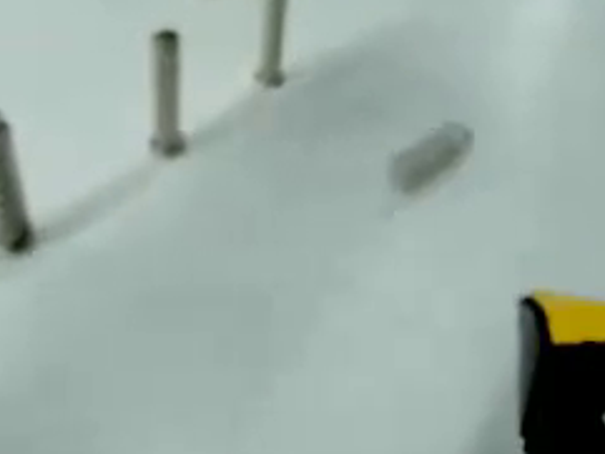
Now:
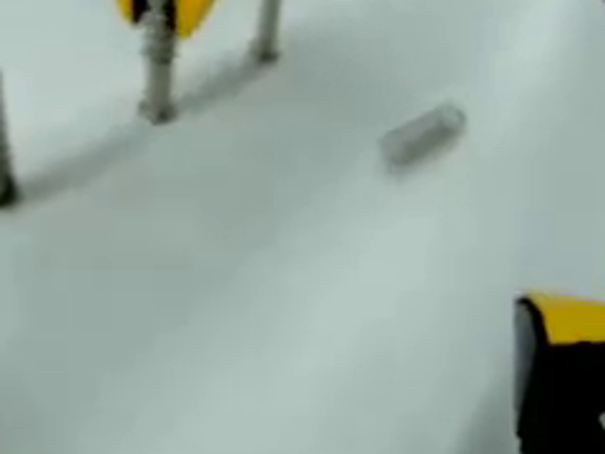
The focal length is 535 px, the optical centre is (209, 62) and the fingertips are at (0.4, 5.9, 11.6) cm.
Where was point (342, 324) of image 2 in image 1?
[353, 349]
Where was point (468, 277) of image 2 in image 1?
[474, 293]
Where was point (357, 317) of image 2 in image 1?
[368, 341]
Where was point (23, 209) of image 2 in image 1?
[38, 252]
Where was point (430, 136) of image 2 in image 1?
[438, 157]
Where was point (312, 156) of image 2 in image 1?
[321, 183]
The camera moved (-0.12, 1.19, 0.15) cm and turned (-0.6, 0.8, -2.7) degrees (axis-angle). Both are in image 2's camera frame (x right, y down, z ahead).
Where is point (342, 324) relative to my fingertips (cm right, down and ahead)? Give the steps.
In image 1: (353, 349)
Lens distortion: too large to triangulate
Estimated depth ≈ 14.9 cm
Right of the camera ≈ 4.2 cm
Down from the camera ≈ 8.2 cm
From the fingertips = (right, down, depth) - fingertips = (4.2, 8.2, 14.9) - (0.4, 5.9, 11.6) = (3.8, 2.3, 3.3) cm
Between the fingers? no
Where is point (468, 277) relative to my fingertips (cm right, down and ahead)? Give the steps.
In image 1: (474, 293)
Lens distortion: too large to triangulate
Estimated depth ≈ 16.6 cm
Right of the camera ≈ 9.4 cm
Down from the camera ≈ 7.8 cm
From the fingertips = (right, down, depth) - fingertips = (9.4, 7.8, 16.6) - (0.4, 5.9, 11.6) = (9.0, 1.9, 5.0) cm
Between the fingers? no
